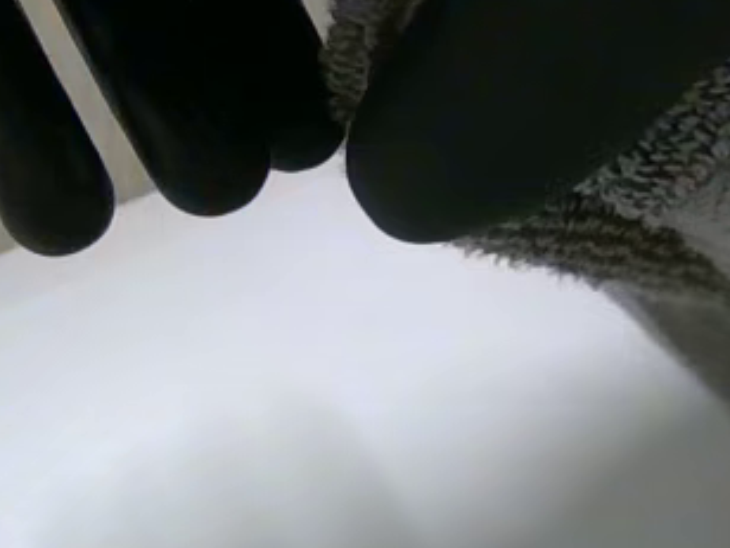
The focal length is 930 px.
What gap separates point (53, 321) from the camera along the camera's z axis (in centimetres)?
48.4

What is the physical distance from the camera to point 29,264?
60.7 centimetres

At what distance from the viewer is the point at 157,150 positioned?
0.416ft

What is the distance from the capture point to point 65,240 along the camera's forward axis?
4.94 inches

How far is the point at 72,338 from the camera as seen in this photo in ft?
1.482

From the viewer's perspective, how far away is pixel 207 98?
0.126 metres

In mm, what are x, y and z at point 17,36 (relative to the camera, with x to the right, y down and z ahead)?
(-46, -32, 120)

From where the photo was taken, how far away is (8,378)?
1.408 feet

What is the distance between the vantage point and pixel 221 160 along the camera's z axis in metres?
0.127

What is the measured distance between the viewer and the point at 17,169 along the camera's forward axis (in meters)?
0.120
